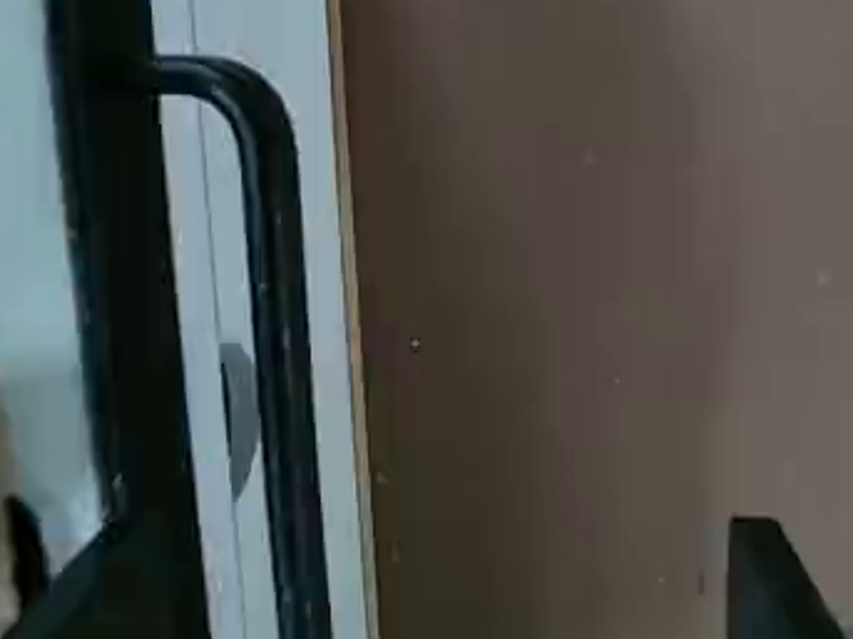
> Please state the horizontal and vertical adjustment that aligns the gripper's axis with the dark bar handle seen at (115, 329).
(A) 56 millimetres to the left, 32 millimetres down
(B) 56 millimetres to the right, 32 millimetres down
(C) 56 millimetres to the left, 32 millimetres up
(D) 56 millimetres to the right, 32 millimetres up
(C)
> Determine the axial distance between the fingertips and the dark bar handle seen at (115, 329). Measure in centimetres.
0.6 centimetres.
